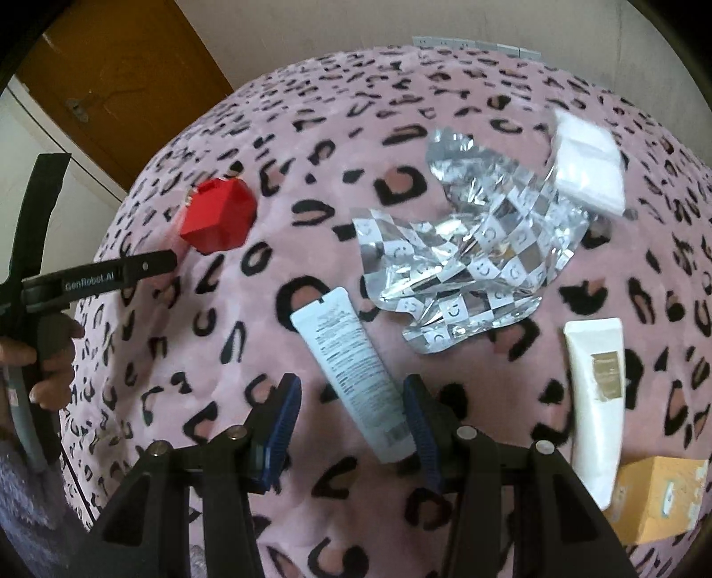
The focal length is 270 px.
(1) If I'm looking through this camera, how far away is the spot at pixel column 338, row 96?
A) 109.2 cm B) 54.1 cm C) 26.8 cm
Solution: C) 26.8 cm
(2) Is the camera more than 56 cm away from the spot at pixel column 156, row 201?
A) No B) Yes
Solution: A) No
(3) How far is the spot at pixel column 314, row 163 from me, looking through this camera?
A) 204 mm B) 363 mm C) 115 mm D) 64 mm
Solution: A) 204 mm
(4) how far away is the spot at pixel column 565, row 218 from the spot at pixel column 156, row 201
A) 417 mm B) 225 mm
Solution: A) 417 mm
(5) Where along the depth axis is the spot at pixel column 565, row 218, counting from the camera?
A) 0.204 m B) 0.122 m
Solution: B) 0.122 m
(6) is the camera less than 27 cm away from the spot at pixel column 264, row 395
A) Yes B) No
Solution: A) Yes
